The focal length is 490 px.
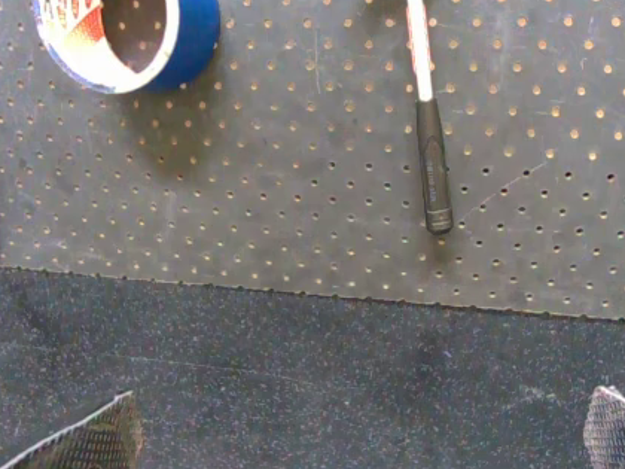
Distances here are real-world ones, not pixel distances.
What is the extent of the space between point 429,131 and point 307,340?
161 mm

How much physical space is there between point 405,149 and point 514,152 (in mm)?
68

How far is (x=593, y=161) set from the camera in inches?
11.13

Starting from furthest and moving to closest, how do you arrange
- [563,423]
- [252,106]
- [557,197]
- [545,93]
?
[252,106] > [557,197] > [545,93] > [563,423]

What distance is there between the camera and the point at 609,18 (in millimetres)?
253

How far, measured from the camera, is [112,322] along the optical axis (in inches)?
14.83

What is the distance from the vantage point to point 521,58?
0.274 m

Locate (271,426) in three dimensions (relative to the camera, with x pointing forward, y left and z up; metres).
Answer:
(0.275, 0.022, -0.108)

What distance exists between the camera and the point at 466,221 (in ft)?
1.051

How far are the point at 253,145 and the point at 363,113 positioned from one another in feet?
0.267

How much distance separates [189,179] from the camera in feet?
1.218

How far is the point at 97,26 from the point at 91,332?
21.1 centimetres

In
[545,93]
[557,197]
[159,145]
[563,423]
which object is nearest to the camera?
[563,423]

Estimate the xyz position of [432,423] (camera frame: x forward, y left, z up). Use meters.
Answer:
(0.262, -0.067, -0.105)

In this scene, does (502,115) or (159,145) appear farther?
(159,145)

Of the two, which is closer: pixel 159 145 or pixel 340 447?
pixel 340 447

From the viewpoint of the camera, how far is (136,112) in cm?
36.2

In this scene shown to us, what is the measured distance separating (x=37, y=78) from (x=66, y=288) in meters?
0.165

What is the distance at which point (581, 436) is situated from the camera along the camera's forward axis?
24.1 cm

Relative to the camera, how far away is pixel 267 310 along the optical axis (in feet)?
1.213

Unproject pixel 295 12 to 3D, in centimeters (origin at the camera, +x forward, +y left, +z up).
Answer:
(30.4, 1.0, 13.6)

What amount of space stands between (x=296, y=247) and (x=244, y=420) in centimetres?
13.2

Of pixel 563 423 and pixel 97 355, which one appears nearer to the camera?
pixel 563 423
